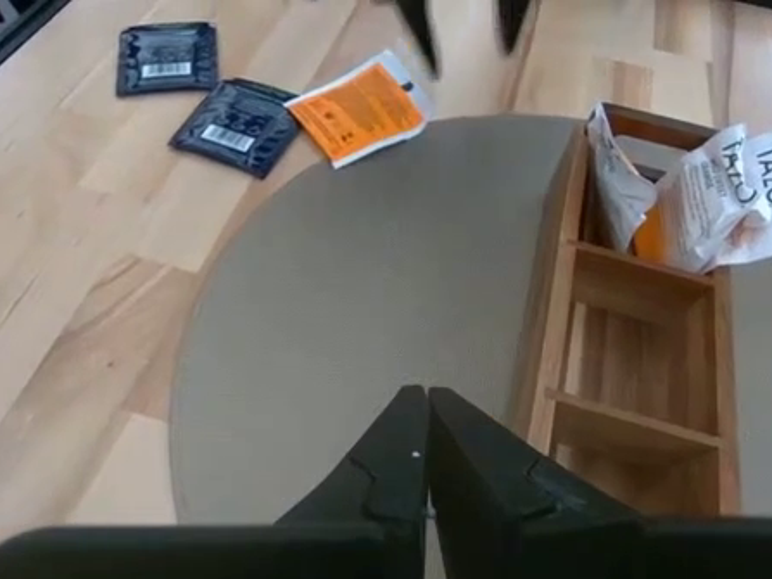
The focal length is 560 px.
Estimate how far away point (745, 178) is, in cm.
25.0
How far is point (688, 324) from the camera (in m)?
0.259
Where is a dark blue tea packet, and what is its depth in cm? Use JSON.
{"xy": [166, 50], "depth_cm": 38.1}
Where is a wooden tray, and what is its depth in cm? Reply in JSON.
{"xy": [622, 382], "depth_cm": 26.6}
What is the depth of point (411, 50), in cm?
40.7
